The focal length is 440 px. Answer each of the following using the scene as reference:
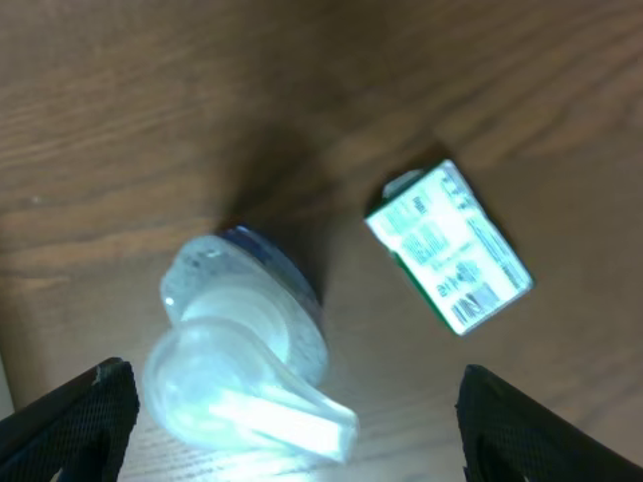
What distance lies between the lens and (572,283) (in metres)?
0.28

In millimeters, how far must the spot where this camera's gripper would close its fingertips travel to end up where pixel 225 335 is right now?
28

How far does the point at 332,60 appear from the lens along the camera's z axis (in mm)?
266

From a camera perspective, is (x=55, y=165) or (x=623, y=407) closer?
(x=55, y=165)

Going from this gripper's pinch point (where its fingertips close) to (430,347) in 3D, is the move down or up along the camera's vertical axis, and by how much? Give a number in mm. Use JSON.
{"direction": "down", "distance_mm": 33}

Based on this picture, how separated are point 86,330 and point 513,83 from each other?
0.31m

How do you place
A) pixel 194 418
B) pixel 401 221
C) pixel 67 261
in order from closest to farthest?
pixel 194 418
pixel 401 221
pixel 67 261

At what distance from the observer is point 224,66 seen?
0.862 feet

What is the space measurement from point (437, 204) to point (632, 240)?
135mm

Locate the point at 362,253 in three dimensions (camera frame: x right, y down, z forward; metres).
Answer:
(0.025, 0.008, 0.275)

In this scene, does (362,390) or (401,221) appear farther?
(362,390)

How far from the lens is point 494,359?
0.28 meters

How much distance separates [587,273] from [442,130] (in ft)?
0.42

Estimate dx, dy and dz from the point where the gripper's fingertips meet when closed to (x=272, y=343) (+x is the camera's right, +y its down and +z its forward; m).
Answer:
(-0.010, 0.000, 0.053)

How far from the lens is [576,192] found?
0.910 ft

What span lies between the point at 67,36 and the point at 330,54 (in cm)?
16.4

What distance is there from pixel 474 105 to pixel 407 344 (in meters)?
0.15

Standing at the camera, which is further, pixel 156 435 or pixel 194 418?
pixel 156 435

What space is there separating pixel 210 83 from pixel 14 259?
169 millimetres

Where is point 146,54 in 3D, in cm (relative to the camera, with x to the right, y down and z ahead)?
(-10.8, -11.6, 26.0)

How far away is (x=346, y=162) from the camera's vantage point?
0.886 feet

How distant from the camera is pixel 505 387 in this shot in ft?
0.27

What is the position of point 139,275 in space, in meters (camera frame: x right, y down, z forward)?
(-0.116, 0.022, 0.269)

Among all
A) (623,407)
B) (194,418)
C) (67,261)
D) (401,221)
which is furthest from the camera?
(623,407)

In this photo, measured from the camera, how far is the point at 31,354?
269 millimetres

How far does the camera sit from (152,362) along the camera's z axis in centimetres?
11.3

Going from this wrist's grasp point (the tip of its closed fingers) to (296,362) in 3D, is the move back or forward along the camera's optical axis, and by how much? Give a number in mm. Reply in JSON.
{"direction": "forward", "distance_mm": 69}
